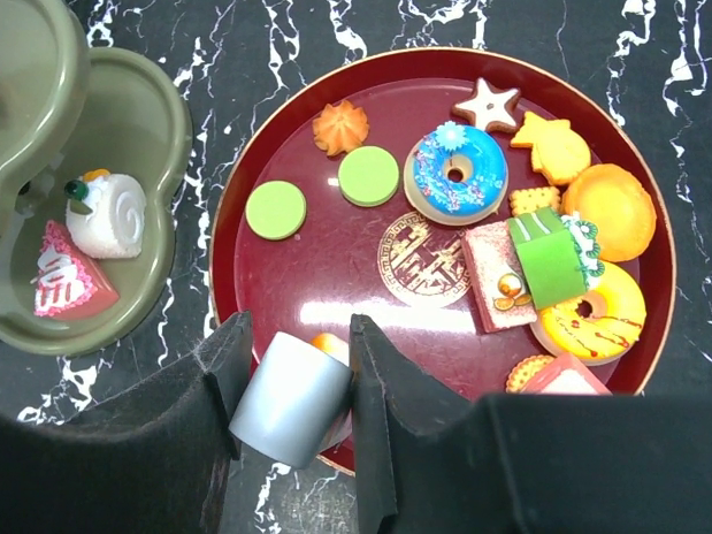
Does a leftward nudge carry the yellow donut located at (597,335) toward the centre or away from the centre of the image?
Toward the centre.
Facing the same way as the lens, would the yellow donut be off to your right or left?
Right.
